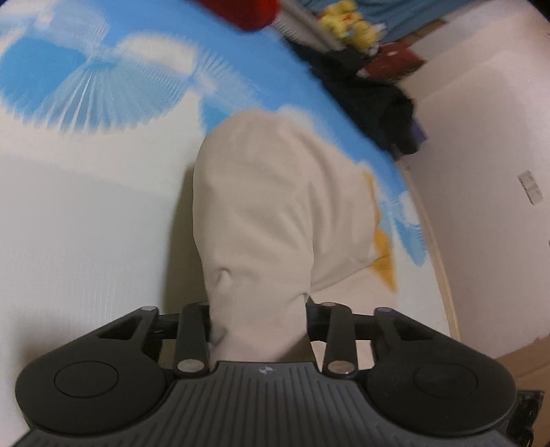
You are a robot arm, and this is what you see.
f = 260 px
* **the garment near (275, 206) camera range (inches):** 5.6
* **pixel (277, 133) vs the yellow plush near (347, 20) closest:** pixel (277, 133)
* **deeper object, pixel (452, 170) vs pixel (96, 139):** pixel (452, 170)
* **distance from camera to pixel (161, 221) (inches):** 7.1
* **3D dist the garment near (275, 206) to the yellow plush near (347, 20) (inches):** 57.5
* **sensor-to-pixel (224, 89) distance (inches):** 13.8
* **true distance pixel (161, 221) to pixel (452, 170) (inches):** 57.9
